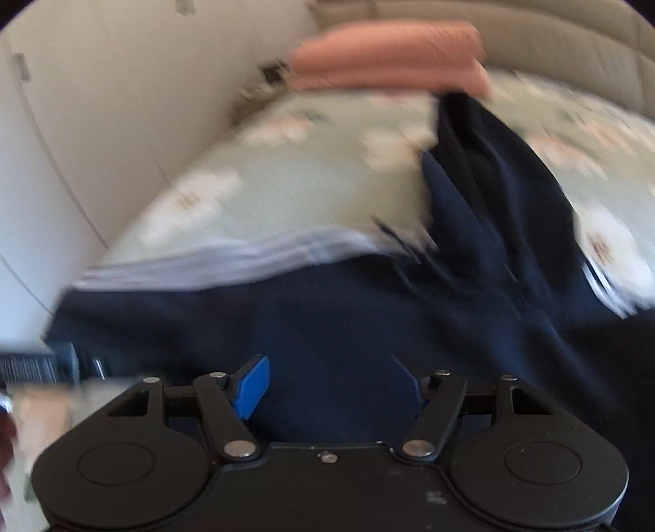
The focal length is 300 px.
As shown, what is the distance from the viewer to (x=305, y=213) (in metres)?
0.38

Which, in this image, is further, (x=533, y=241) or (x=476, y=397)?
(x=533, y=241)

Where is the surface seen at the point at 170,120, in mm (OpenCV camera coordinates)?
(-711, -727, 1060)

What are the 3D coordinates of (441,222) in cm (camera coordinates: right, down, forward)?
(10.7, -6.2, 28.3)

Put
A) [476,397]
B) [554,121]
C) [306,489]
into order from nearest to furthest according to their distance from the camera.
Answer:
1. [306,489]
2. [476,397]
3. [554,121]

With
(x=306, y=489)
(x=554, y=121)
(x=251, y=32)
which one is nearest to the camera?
(x=306, y=489)

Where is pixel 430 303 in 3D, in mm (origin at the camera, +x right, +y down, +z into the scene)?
(83, 15, 252)

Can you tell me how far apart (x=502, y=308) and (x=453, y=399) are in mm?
193

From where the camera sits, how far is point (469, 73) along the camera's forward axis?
621mm

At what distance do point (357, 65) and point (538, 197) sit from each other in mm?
697

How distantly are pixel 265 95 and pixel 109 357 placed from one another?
1.41 meters

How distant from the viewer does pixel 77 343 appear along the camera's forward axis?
289mm

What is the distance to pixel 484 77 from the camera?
2.023 ft

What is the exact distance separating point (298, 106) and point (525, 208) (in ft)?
2.17

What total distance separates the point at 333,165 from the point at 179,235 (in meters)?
0.26

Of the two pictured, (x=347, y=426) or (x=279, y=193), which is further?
(x=279, y=193)

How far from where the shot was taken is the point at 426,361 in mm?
217

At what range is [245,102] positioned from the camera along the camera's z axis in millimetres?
1304

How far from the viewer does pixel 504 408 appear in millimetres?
68

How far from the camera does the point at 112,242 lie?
957mm

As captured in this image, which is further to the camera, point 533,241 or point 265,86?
point 265,86

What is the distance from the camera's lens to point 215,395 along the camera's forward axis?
0.08 m

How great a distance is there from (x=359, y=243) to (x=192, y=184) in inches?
15.00
